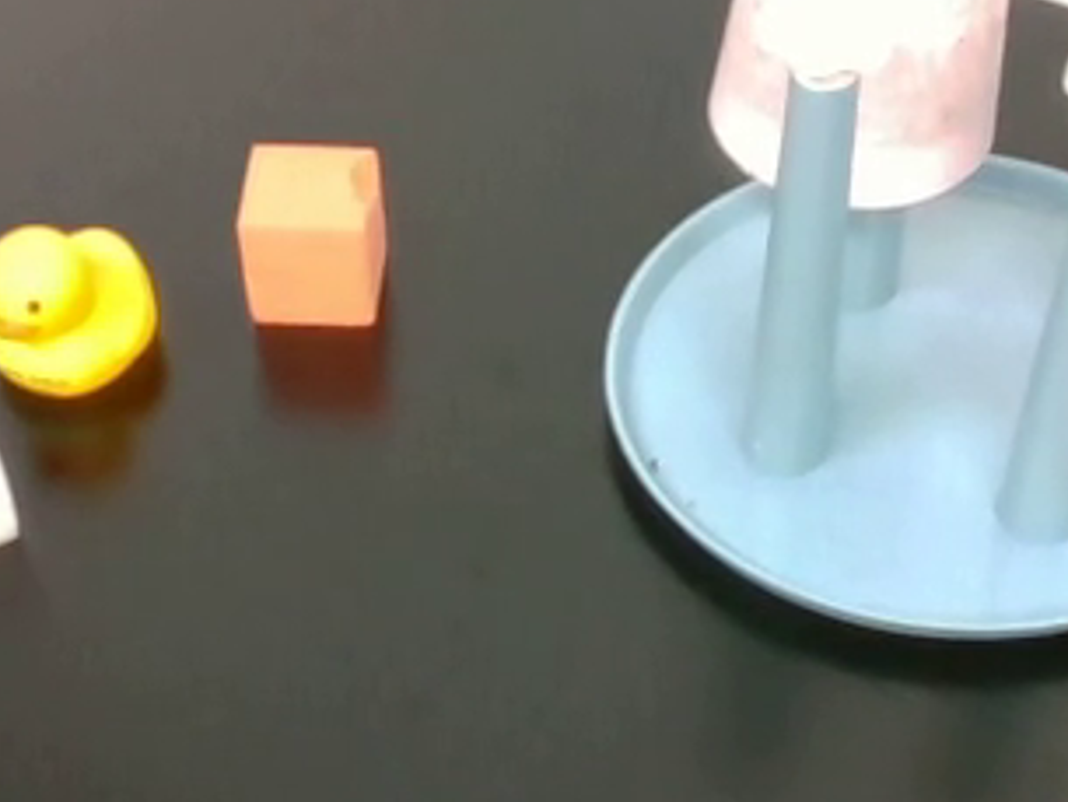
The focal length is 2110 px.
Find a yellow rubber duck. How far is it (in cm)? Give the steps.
Location: (71, 316)
Endpoints: (68, 232), (68, 397)
Span in pixels = 397 - 232 = 165 px
True span ≈ 4.6 cm
Distance = focal length * true span / span in pixels = 2110 * 4.6 / 165 = 58.8 cm
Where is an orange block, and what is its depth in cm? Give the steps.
Location: (313, 211)
Endpoints: (311, 148), (311, 323)
Span in pixels = 323 - 148 = 175 px
True span ≈ 5.2 cm
Distance = focal length * true span / span in pixels = 2110 * 5.2 / 175 = 62.7 cm
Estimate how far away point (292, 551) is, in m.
0.56
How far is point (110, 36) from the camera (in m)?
0.73
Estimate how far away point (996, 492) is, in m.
0.56
